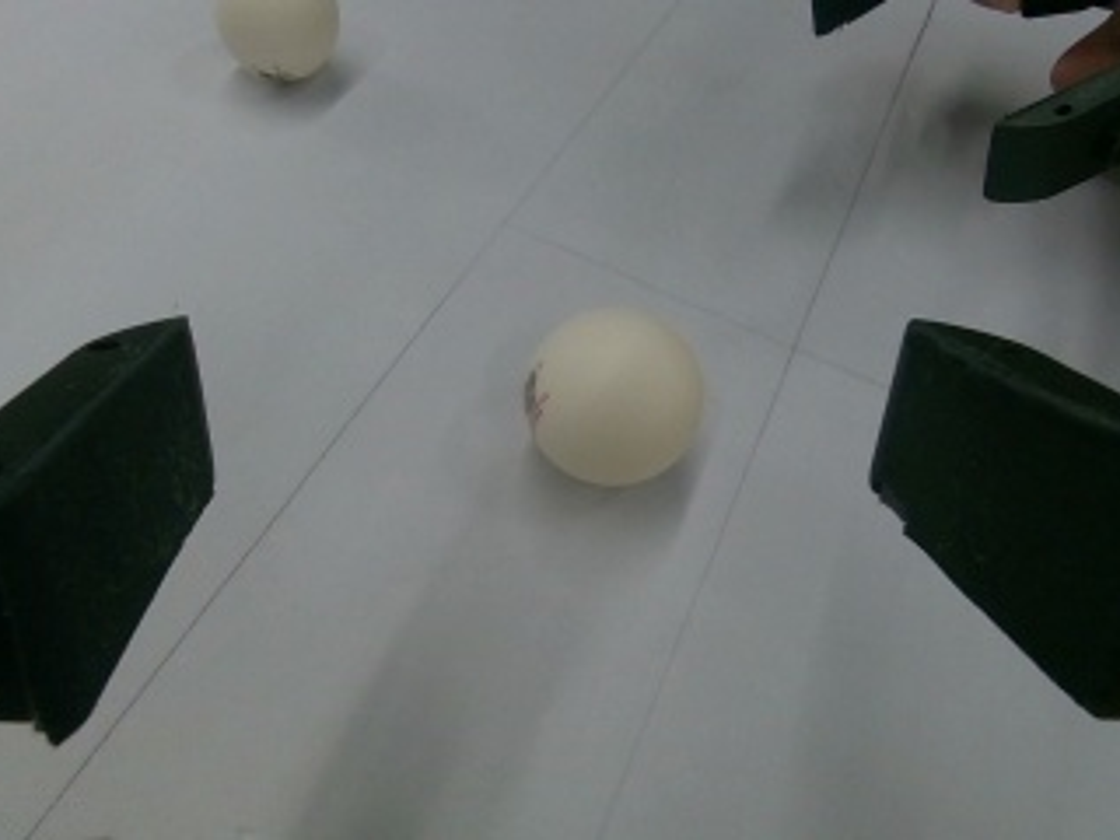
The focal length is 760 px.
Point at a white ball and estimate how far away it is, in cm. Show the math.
Pixel: (614, 386)
Edge pixels: (526, 397), (701, 397)
Apparent size = 701 - 526 = 175 px
True size ~ 3.8 cm
Depth = focal length * true size / apparent size = 760 * 3.8 / 175 = 16.5 cm
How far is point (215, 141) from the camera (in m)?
0.244
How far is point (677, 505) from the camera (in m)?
0.182
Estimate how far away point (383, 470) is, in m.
0.181
